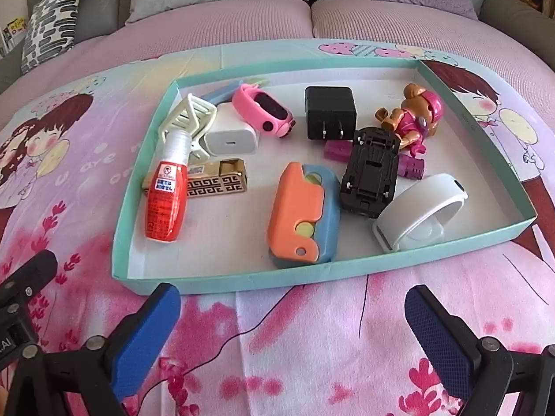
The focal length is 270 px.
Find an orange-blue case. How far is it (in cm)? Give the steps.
Position in the image: (302, 213)
Endpoints: (271, 212), (339, 219)
Span in the image = sqrt((339 - 271)^2 + (219 - 212)^2) = 68 px
True span ≈ 4.0 cm
Distance from the camera = focal length * true span / span in the image = 270 * 4.0 / 68 = 15.9 cm
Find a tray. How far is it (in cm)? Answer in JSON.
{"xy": [215, 283], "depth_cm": 13.5}
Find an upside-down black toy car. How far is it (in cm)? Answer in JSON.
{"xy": [369, 173], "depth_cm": 16.5}
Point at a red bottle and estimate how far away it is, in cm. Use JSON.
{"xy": [166, 200], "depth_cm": 15.9}
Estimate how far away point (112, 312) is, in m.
0.141
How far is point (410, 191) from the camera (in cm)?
13.6
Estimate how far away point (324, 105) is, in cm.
19.5
